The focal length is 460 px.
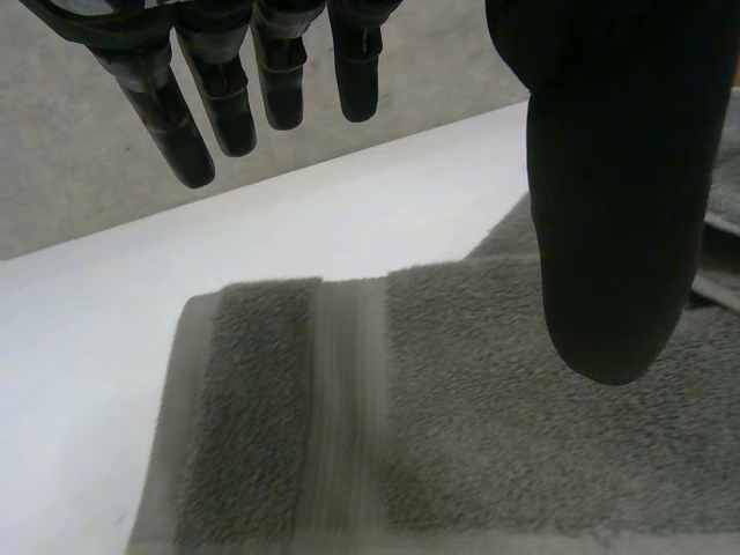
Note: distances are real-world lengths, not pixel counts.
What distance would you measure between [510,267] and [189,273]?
0.387 meters

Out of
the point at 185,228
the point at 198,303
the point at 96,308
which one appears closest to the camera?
the point at 198,303

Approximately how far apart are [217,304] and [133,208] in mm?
523

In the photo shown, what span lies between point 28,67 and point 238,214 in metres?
0.310

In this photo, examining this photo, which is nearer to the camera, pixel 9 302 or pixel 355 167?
pixel 9 302

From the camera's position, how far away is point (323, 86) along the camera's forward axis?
0.736 metres

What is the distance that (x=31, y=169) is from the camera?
0.605m

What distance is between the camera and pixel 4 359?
1.353 feet

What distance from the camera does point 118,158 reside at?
2.117ft

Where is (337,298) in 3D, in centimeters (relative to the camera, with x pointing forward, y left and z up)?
(24.2, 1.8, -0.9)

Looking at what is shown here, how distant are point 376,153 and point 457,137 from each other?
0.479 feet

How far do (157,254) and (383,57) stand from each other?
0.492 metres

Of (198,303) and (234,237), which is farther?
(234,237)

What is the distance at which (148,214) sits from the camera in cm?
68.6

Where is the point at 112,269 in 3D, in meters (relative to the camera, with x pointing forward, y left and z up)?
(0.543, 0.311, 0.014)

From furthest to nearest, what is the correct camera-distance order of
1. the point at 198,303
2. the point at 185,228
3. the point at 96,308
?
the point at 185,228 > the point at 96,308 > the point at 198,303

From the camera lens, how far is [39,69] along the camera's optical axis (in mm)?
573

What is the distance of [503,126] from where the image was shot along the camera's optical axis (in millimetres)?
808

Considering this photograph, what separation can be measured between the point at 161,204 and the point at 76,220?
116 mm

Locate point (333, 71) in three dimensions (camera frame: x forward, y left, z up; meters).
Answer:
(0.733, 0.061, 0.341)

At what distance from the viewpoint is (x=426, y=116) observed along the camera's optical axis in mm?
838

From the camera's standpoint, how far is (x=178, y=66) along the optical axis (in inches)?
25.06

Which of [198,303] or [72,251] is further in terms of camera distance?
[72,251]
